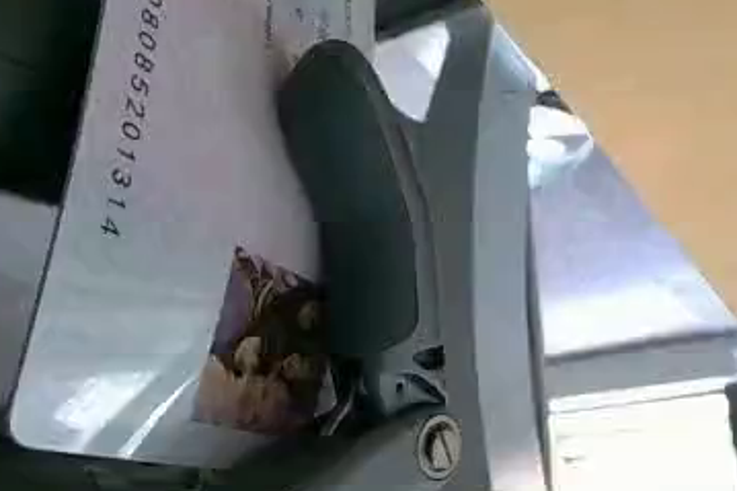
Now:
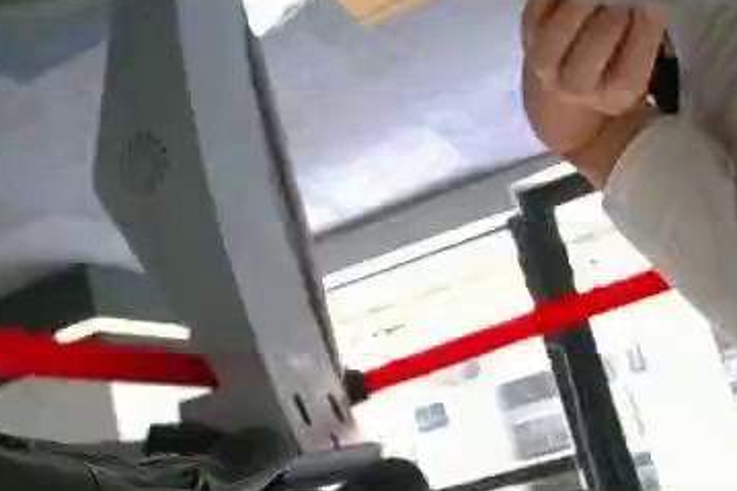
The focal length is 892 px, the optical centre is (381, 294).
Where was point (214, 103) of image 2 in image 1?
[490, 272]
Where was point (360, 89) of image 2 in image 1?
[606, 242]
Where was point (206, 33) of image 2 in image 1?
[492, 200]
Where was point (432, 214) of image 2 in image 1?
[644, 364]
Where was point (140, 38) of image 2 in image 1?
[431, 197]
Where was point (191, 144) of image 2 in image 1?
[465, 314]
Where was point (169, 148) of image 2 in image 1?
[441, 313]
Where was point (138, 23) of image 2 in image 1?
[431, 182]
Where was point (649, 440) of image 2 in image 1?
out of view
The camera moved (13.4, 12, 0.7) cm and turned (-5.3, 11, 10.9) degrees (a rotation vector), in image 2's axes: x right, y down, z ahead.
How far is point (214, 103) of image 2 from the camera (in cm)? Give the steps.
Same point in image 1: (490, 272)
Lens distortion: small
Corrected for the turn = (490, 272) rotated by (5.3, -11, -10.9) degrees = (305, 186)
Shift in x = 305 - 214 = 91 px
Pixels from centre = 305 - 381 = -76 px
Depth = (focal length · move right - pixels from centre · move ahead) / shift = (892 · 13.4 - (-76) · 0.7) / 91 = (11952.8 - (-53.2)) / 91 = 12006 / 91 = 131.9 cm
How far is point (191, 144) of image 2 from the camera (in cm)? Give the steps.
Same point in image 1: (465, 314)
Lens distortion: small
Corrected for the turn = (465, 314) rotated by (5.3, -11, -10.9) degrees = (289, 232)
Shift in x = 289 - 191 = 98 px
Pixels from centre = 289 - 381 = -92 px
Depth = (focal length · move right - pixels from centre · move ahead) / shift = (892 · 13.4 - (-92) · 0.7) / 98 = (11952.8 - (-64.4)) / 98 = 12017.2 / 98 = 122.6 cm
